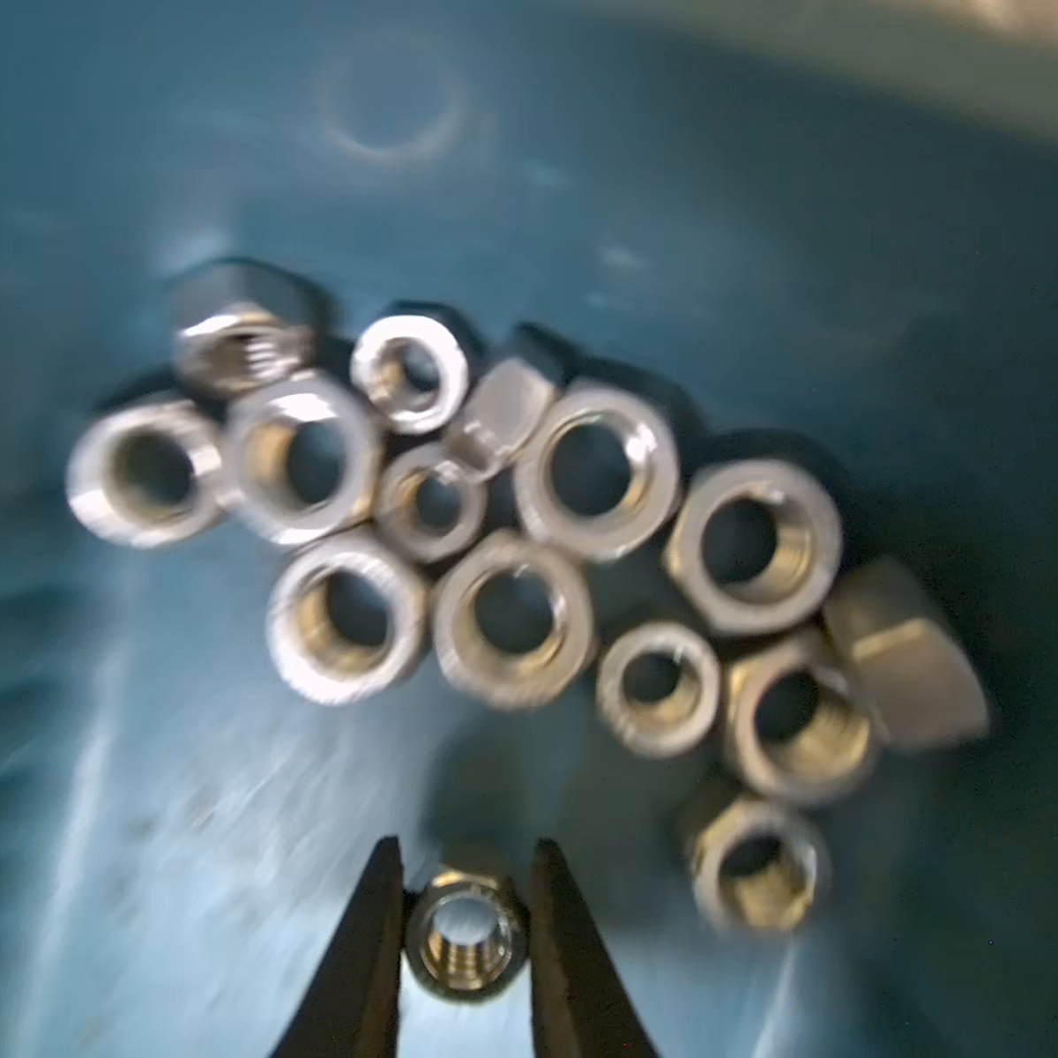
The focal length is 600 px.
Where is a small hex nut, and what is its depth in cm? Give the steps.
Pixel: (247, 314)
Opposite edges: (174, 332), (316, 324)
Size in pixels = sqrt((316 - 174)^2 + (332 - 324)^2) = 142 px
Physical size ≈ 2.1 cm
Depth = focal length * physical size / size in pixels = 600 * 2.1 / 142 = 8.9 cm
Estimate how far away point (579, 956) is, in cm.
7.0
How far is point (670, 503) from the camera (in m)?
0.09
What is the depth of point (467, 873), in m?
0.09
